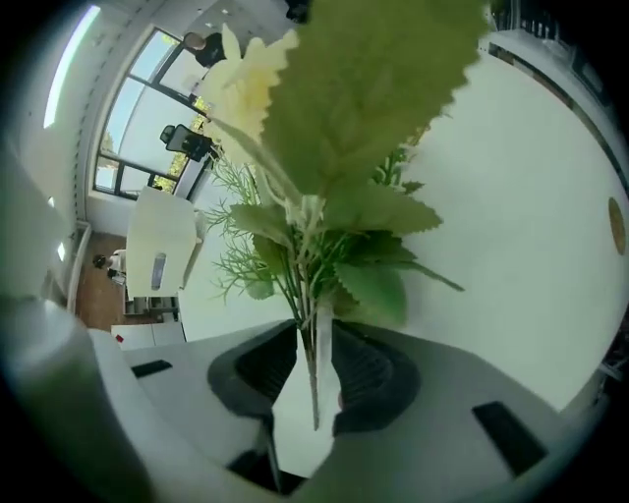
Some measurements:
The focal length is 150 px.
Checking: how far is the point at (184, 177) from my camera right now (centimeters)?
roughly 252.7 centimeters
